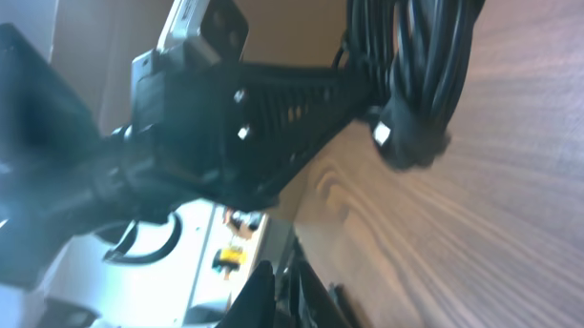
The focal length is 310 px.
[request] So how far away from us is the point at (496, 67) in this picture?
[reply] roughly 32.0 cm
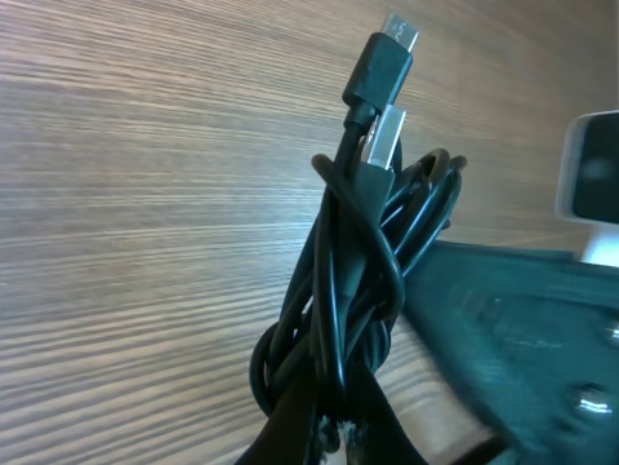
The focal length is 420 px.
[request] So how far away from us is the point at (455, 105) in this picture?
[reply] roughly 42.8 cm
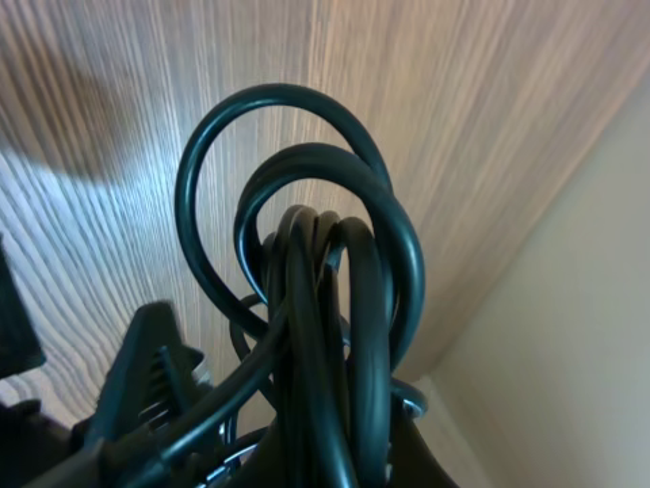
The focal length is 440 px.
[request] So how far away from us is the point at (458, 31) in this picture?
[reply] roughly 29.3 cm
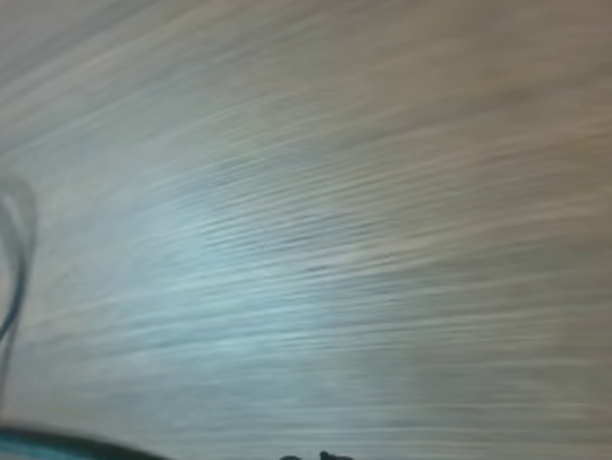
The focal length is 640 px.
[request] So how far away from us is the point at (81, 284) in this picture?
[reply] roughly 32.5 cm
